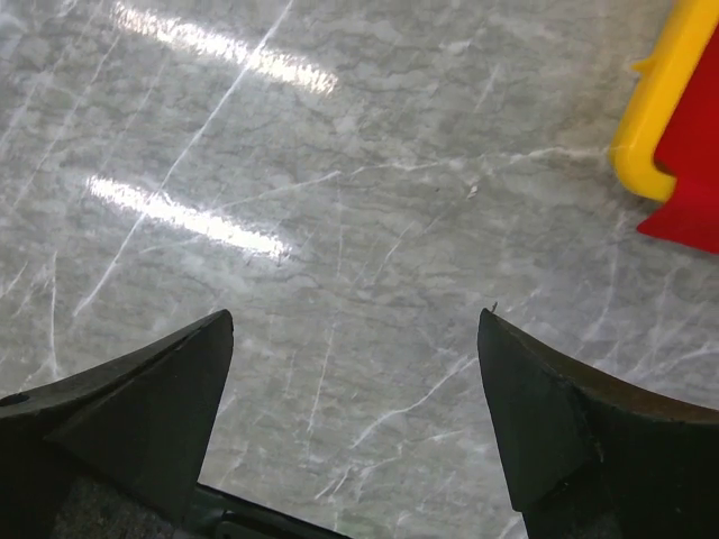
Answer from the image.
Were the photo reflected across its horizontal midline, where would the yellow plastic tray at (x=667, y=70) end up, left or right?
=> right
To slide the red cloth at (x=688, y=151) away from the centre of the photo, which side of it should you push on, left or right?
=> left
